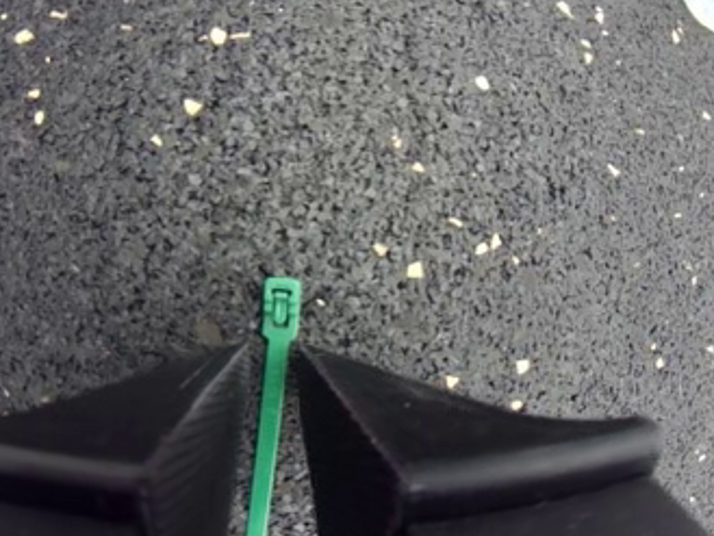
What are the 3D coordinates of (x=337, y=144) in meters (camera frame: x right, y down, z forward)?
(-0.005, -0.031, 0.123)

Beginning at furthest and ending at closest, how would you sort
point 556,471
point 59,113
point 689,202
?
point 689,202
point 59,113
point 556,471

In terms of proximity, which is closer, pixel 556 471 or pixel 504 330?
pixel 556 471

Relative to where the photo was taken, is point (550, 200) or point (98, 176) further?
point (550, 200)

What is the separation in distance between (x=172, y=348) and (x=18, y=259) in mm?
46

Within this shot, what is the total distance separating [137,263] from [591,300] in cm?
12.9

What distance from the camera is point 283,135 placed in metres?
0.120

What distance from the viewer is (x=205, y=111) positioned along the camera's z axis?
0.115m

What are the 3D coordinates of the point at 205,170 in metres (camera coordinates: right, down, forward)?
(-0.037, -0.024, 0.115)

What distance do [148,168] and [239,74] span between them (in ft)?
0.112

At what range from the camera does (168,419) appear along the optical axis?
2.11 inches

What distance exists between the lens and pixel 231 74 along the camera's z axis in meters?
0.117

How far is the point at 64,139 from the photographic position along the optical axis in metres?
0.106

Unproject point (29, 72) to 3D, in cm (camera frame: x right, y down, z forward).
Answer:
(-8.7, -5.2, 10.3)

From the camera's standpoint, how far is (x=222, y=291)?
11.4 centimetres

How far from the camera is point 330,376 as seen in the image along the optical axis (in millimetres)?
78

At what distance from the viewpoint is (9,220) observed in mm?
101

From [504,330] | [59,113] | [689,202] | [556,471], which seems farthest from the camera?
[689,202]

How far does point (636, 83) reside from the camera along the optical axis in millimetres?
154

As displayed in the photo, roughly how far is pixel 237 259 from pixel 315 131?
0.038 meters

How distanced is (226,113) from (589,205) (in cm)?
11.1

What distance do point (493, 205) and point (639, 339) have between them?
0.072 m
